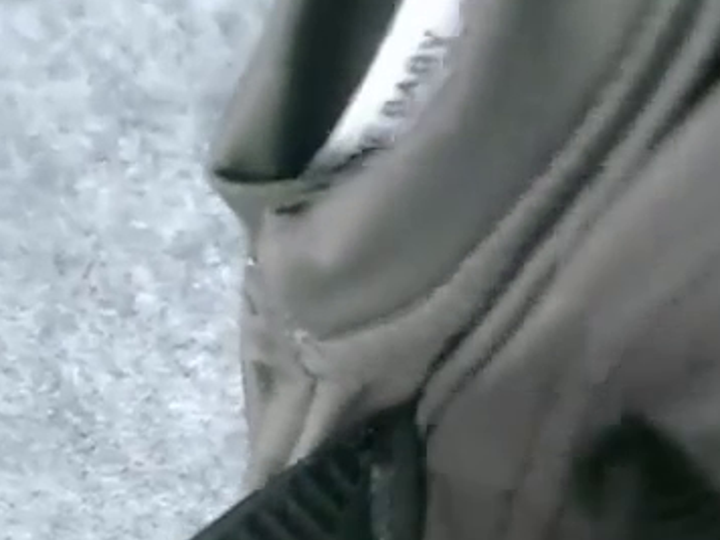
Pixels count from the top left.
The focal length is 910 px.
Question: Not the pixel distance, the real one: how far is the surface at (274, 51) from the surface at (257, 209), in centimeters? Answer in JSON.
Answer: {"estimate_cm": 1.9}

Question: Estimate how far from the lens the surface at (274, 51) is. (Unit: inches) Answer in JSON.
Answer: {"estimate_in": 4.2}

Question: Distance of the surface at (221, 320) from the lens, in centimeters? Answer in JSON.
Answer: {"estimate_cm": 12.8}

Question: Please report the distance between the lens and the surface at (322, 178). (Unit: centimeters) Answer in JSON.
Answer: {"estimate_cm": 11.2}

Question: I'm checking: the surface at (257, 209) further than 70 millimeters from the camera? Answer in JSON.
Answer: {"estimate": true}

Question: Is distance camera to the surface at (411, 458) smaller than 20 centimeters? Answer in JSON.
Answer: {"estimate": true}

